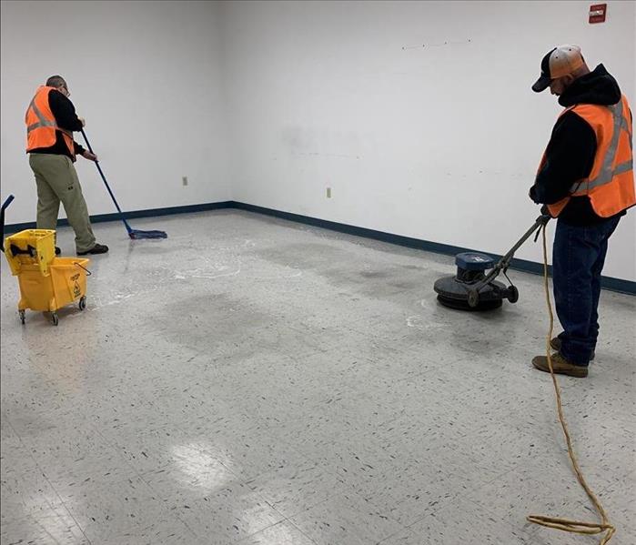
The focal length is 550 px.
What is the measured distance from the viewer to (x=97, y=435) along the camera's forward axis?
202 centimetres

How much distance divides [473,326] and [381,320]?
50 centimetres

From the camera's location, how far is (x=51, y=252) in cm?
297

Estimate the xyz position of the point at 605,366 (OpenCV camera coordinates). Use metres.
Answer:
(1.32, 0.43, 2.53)

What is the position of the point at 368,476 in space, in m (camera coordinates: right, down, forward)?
(0.16, 0.66, 1.79)

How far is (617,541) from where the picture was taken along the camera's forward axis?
1519 millimetres

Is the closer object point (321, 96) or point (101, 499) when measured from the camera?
point (101, 499)

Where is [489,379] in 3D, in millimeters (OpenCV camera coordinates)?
(750, 468, 2414)

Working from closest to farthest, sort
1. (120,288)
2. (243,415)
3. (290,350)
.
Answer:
(243,415) → (290,350) → (120,288)

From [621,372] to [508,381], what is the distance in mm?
536

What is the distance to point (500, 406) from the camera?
2.20 metres

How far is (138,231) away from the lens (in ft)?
17.6

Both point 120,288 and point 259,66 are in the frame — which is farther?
point 259,66

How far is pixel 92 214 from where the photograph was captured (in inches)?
241

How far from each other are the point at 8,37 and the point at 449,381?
17.6 feet

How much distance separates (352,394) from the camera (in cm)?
231

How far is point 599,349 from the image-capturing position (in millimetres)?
2707

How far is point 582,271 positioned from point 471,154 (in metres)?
2.10

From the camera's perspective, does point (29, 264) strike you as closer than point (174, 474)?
No

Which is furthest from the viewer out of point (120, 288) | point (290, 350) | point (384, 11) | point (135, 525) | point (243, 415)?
point (384, 11)

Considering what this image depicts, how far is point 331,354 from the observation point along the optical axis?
8.84ft

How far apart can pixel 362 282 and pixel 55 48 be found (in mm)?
4144

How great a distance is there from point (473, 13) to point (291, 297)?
7.96 feet
